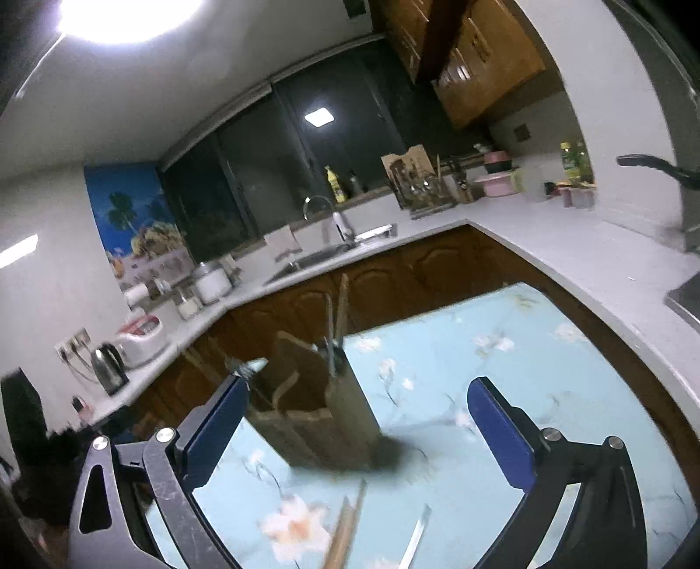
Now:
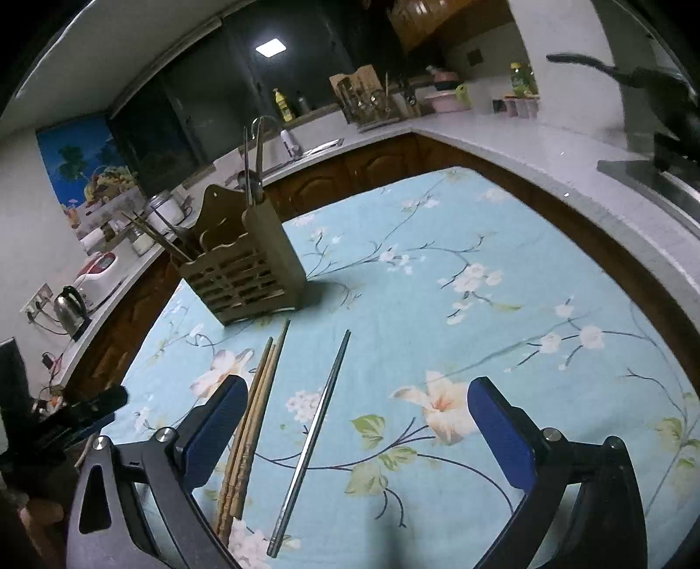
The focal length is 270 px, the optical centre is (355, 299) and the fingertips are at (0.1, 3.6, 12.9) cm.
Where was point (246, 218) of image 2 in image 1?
[331, 398]
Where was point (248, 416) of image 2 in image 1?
out of view
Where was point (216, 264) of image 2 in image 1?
[290, 425]
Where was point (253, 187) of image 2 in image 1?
[334, 356]
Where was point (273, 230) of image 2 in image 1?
[355, 402]
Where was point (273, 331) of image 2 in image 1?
[348, 490]
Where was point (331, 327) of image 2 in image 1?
[411, 500]
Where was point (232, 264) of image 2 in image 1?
[307, 428]
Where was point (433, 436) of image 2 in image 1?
out of view
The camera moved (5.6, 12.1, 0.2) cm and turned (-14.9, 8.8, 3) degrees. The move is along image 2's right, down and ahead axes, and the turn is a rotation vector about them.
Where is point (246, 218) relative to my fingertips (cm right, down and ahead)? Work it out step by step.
In image 1: (331, 398)
Lens distortion: too large to triangulate
Estimated depth ≈ 26.2 cm
Right of the camera ≈ -11.6 cm
Down from the camera ≈ -8.7 cm
From the fingertips = (right, down, depth) − fingertips = (-11.6, -8.7, 26.2) − (0.1, 3.6, 12.9) = (-11.7, -12.3, 13.3) cm
Would the fingertips close on that exact spot? no
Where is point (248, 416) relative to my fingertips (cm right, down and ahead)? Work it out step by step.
In image 1: out of view, so can't triangulate
Estimated depth ≈ 22.6 cm
Right of the camera ≈ -10.2 cm
Down from the camera ≈ 11.1 cm
From the fingertips = (right, down, depth) − fingertips = (-10.2, 11.1, 22.6) − (0.1, 3.6, 12.9) = (-10.3, 7.5, 9.7) cm
Would the fingertips close on that exact spot? no
